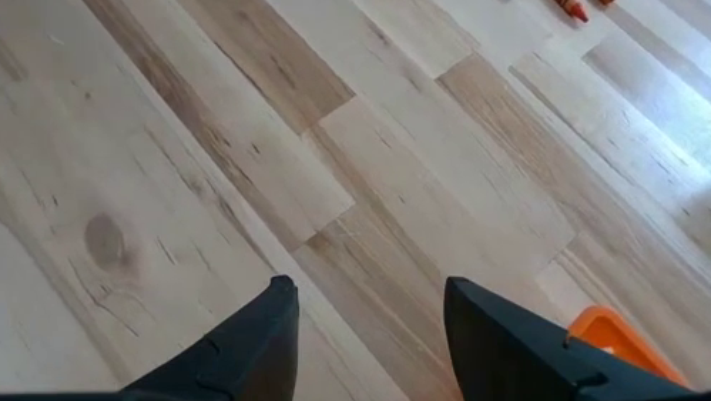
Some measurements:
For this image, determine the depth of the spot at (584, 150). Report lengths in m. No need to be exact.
approx. 0.27m
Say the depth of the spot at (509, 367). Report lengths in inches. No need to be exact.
approx. 3in
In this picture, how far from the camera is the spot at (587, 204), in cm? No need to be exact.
approx. 26cm
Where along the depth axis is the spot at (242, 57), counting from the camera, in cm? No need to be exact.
approx. 27cm
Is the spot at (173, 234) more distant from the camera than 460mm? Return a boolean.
false
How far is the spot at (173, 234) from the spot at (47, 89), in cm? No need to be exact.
approx. 11cm
